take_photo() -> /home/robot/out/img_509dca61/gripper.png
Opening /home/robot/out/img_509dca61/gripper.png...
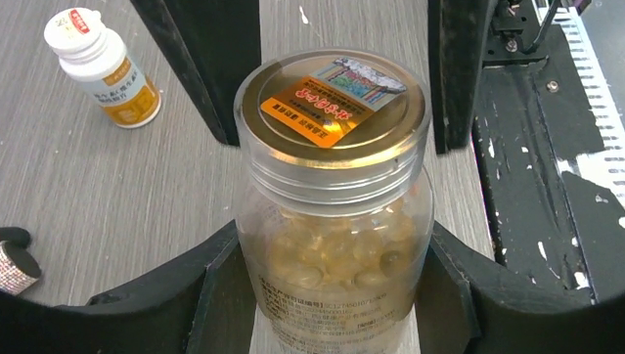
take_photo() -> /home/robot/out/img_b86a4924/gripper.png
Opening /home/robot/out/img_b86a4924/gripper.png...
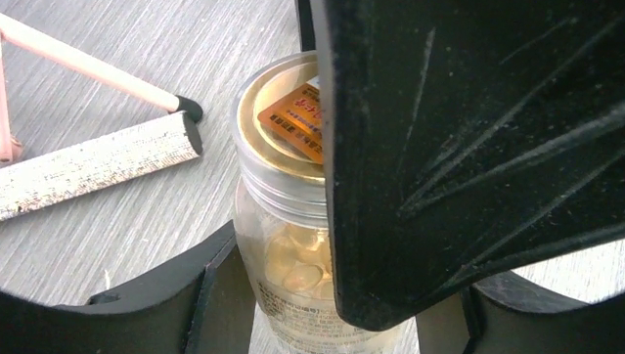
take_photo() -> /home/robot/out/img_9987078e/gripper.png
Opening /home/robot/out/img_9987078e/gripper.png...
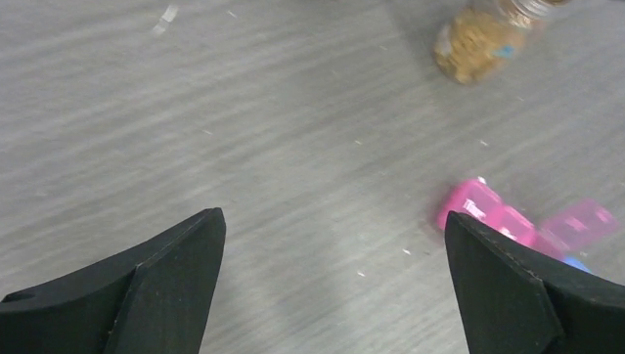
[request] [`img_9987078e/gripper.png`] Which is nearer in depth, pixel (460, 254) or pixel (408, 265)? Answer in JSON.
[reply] {"estimate": "pixel (460, 254)"}
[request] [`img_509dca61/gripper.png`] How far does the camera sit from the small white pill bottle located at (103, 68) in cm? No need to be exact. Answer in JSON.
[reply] {"estimate_cm": 34}
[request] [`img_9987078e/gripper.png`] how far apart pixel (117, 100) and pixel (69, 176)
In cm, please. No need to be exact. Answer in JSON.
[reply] {"estimate_cm": 5}
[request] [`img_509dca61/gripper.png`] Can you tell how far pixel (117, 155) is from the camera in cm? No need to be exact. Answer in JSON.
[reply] {"estimate_cm": 39}
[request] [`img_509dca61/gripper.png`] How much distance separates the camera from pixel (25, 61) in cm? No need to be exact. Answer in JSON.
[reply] {"estimate_cm": 45}
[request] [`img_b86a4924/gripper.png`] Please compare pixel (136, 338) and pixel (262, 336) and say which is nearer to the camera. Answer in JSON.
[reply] {"estimate": "pixel (136, 338)"}
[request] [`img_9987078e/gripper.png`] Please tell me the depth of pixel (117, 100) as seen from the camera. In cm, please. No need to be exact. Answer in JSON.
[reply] {"estimate_cm": 25}
